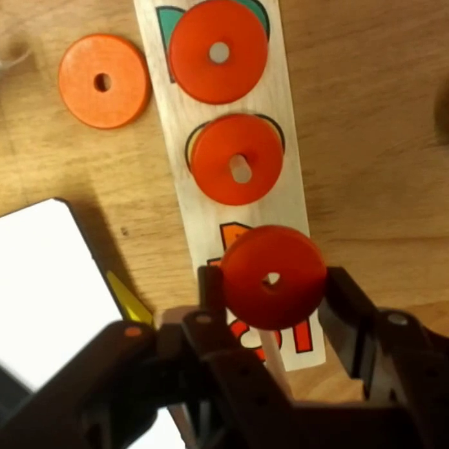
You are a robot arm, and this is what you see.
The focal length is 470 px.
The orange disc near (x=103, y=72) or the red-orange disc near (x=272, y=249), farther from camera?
orange disc
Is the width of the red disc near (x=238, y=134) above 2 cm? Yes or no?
yes
